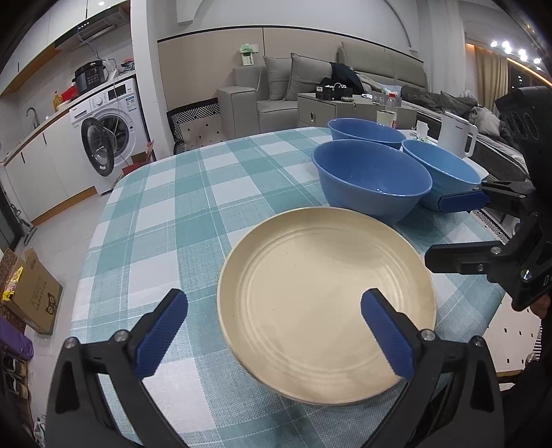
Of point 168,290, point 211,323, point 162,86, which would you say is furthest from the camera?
point 162,86

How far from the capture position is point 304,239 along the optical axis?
0.800 feet

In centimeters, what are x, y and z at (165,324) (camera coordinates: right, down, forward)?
(-5.0, 4.4, 8.1)

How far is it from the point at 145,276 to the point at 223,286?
0.447 feet

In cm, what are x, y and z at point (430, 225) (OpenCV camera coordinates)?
(25.1, -0.6, 27.4)

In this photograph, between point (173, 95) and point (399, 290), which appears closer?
point (399, 290)

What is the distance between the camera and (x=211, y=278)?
230mm

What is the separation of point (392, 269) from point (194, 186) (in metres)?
0.36

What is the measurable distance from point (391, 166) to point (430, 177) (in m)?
0.08

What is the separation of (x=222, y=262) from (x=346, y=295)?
146 mm

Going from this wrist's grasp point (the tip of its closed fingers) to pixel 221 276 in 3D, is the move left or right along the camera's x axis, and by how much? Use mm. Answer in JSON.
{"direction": "left", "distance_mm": 44}

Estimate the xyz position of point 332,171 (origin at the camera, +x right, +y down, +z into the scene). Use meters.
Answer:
(0.085, -0.085, 0.297)

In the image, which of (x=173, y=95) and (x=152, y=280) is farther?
(x=173, y=95)

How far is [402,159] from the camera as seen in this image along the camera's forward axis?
0.895 ft

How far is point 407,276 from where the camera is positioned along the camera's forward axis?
0.19 metres

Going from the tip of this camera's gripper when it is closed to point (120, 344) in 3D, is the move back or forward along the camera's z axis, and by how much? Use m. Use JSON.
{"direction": "back", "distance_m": 0.076}

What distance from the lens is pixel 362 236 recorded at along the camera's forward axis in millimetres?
235

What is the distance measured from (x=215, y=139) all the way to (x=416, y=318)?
221.0 centimetres

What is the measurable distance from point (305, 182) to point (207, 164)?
9.46 inches

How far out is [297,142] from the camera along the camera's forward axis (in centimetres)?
53.6

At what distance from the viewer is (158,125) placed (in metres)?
1.31

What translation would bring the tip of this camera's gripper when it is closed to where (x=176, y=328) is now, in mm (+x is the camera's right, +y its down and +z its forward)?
(-50, 16, -39)

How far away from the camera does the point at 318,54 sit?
1.73 metres

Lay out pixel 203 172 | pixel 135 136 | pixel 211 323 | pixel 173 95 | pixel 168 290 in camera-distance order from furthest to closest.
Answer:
pixel 173 95, pixel 135 136, pixel 203 172, pixel 168 290, pixel 211 323

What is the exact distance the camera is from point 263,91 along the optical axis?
1741 millimetres

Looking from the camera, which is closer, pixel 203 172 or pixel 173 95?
pixel 203 172

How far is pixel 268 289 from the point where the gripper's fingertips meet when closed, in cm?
8.3
